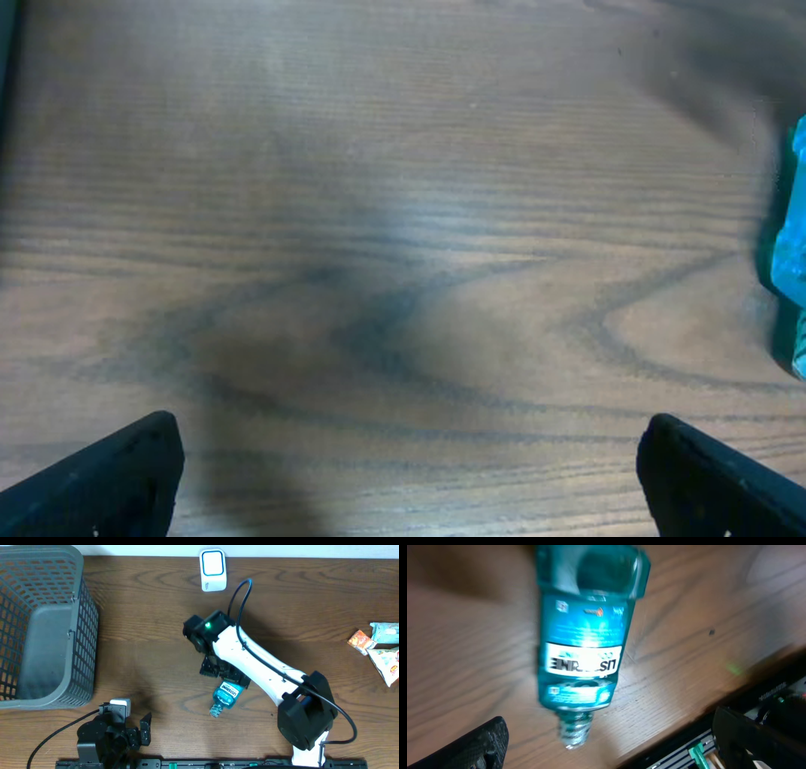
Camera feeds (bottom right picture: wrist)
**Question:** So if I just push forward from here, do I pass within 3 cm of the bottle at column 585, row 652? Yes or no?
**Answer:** yes

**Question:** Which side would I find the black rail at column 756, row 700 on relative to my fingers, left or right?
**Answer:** Looks like right.

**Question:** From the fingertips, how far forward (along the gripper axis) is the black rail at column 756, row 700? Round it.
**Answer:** Something like 16 cm.

